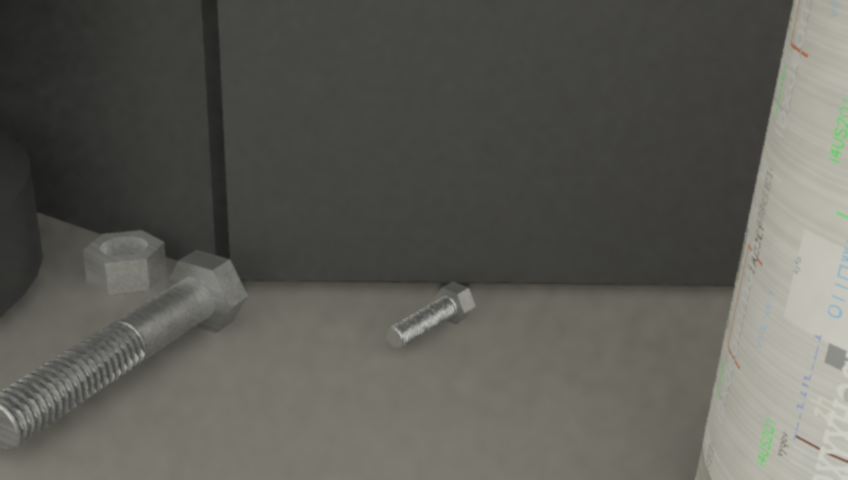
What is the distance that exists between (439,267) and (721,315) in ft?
0.266

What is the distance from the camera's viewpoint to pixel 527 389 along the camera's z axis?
0.774 feet

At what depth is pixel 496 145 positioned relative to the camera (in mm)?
261

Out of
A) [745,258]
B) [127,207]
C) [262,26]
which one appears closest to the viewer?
[745,258]

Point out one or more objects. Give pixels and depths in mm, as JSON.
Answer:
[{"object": "nut", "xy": [125, 269], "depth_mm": 267}]

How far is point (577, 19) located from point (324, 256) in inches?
3.72

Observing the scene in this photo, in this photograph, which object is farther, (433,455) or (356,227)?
(356,227)

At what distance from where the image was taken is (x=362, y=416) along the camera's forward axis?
0.732 ft

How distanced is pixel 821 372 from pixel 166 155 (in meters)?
0.188

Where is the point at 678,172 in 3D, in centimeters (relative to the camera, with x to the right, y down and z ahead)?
(7.1, -1.9, 26.7)

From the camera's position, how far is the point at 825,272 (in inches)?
5.87

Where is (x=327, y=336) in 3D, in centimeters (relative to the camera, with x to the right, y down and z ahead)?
(-2.5, 2.5, 25.4)

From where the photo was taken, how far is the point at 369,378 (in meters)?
0.237

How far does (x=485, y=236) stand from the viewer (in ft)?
0.894

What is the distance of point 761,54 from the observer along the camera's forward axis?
25.4cm

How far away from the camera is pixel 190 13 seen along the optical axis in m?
0.251

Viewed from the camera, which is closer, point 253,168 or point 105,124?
point 253,168

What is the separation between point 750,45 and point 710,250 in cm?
6.0
